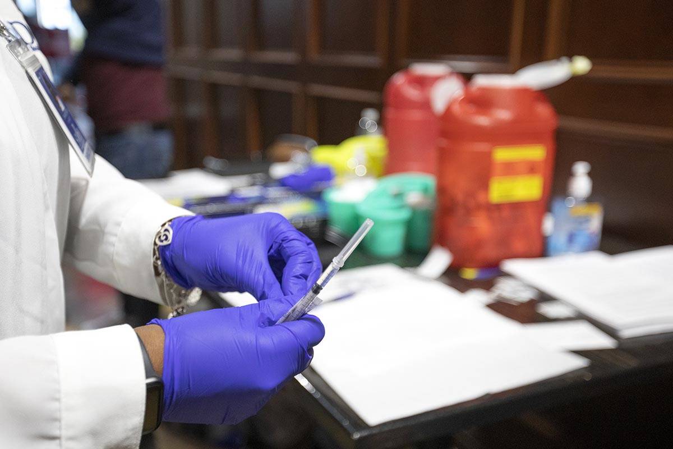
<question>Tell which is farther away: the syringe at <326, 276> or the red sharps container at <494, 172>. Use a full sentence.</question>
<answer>Seen from the camera, of the syringe at <326, 276> and the red sharps container at <494, 172> the further one is the red sharps container.</answer>
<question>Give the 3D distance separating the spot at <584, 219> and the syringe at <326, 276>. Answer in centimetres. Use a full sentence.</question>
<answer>distance from the spot at <584, 219> to the syringe at <326, 276> is roughly 57.6 centimetres</answer>
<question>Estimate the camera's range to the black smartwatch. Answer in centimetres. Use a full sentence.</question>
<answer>The depth of the black smartwatch is 67.1 centimetres.</answer>
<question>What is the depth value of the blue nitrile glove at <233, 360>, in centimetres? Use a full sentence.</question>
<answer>The z-distance from the camera to the blue nitrile glove at <233, 360> is 68.7 centimetres.</answer>
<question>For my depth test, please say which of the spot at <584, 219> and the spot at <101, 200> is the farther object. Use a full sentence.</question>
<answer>Of the spot at <584, 219> and the spot at <101, 200>, the more distant from the viewpoint is the spot at <584, 219>.</answer>
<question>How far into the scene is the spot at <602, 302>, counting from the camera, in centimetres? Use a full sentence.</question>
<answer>The distance from the camera to the spot at <602, 302> comes out to 100.9 centimetres.</answer>
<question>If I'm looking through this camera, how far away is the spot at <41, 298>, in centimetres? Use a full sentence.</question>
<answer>The estimated depth of the spot at <41, 298> from the camera is 77.6 centimetres.</answer>
